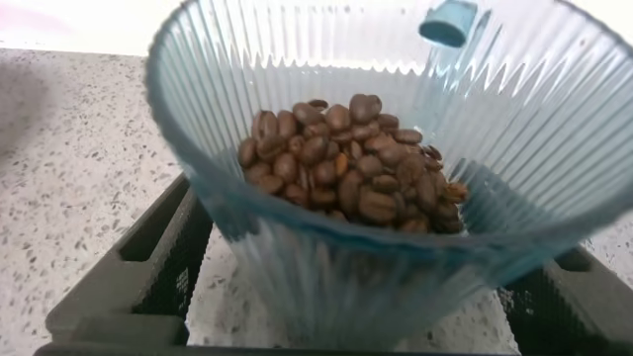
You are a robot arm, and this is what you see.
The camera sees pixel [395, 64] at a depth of 14.4cm.
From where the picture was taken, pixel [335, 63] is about 14.2cm away.
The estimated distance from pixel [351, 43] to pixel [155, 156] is 12.4cm.
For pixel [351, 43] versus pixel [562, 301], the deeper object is pixel [351, 43].
